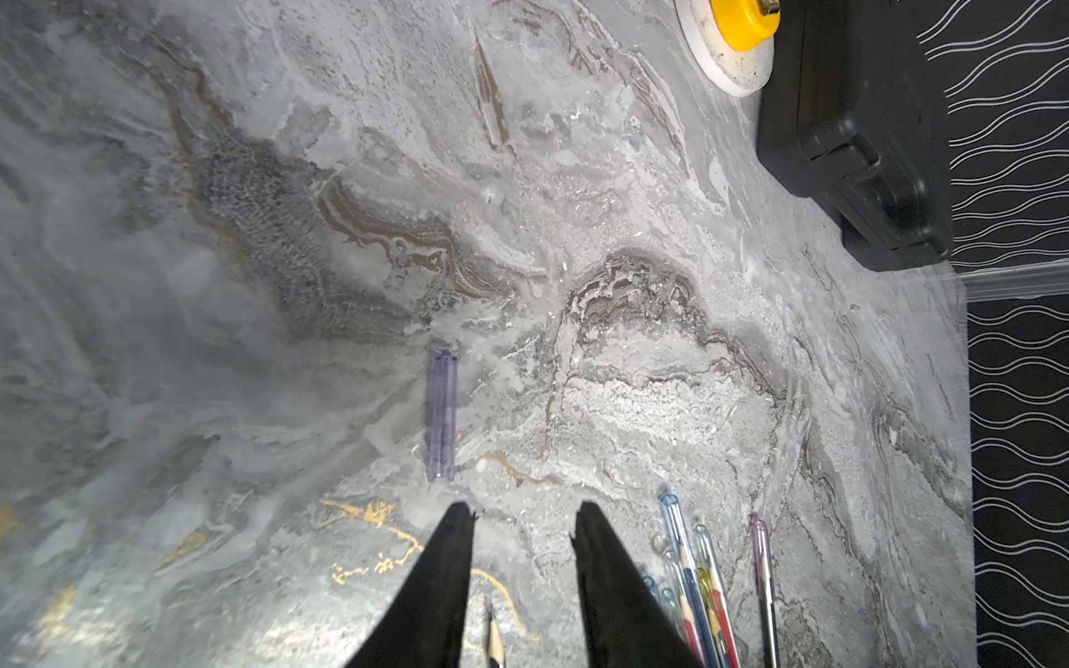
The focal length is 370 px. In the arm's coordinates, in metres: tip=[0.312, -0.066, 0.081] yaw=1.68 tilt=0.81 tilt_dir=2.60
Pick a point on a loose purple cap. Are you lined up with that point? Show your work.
Loose purple cap: pixel (443, 416)
Going straight down, the gripper lands at: (437, 470)
Gap right in the image ≈ 0.002 m
Gap up in the image ≈ 0.021 m
Image right, in the arm's axes = (cos(yaw), sin(yaw)) = (cos(1.68), sin(1.68)) = (-0.109, 0.994)
Image up, in the arm's axes = (-sin(yaw), cos(yaw)) = (-0.994, -0.109)
Move = gap right × image right + gap up × image up = 0.002 × (-0.109, 0.994) + 0.021 × (-0.994, -0.109) = (-0.021, 0.000) m
Target = tip + move = (0.312, -0.066) + (-0.021, 0.000) = (0.291, -0.066) m
Distance to move = √((-0.021)² + 0.000²) = 0.021 m
Lined up (within 0.02 m)? 0.021 ≥ 0.02, so no
